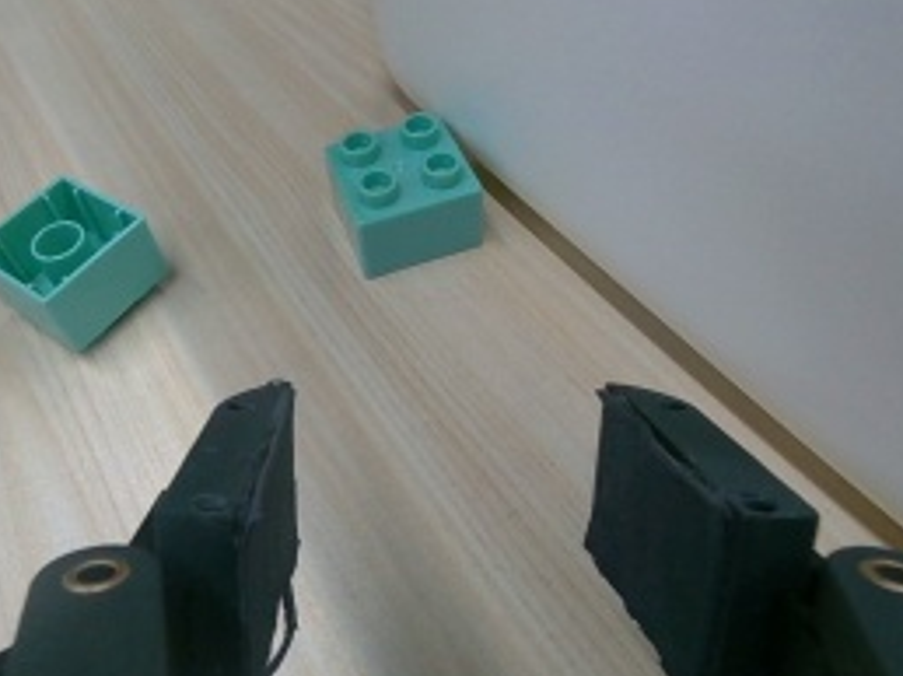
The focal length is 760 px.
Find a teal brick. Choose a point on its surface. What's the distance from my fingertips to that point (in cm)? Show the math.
Where the fingertips would meet: pixel (440, 436), depth ≈ 11.2 cm
Teal brick: pixel (68, 260), depth ≈ 17.8 cm
Forward = object depth − fingertip depth = 17.8 − 11.2 = 6.6 cm
Right of the fingertips ≈ -8.2 cm
Down from the fingertips ≈ -3.7 cm
Total distance = √(forward² + right² + down²) = √(6.6² + (-8.2)² + (-3.7)²) = 11.2 cm
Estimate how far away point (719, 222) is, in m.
0.13
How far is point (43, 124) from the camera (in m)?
0.24
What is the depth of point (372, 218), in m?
0.18
